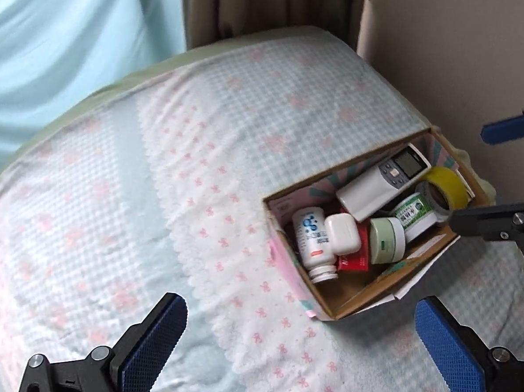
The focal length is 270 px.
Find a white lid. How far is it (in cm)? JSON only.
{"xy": [395, 223], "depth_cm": 37.7}
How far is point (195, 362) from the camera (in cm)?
33.5
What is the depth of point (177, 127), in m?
0.487
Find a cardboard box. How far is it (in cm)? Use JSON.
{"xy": [349, 288], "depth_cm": 39.6}
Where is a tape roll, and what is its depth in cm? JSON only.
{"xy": [442, 179], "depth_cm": 37.9}
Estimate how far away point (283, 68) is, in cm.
57.7
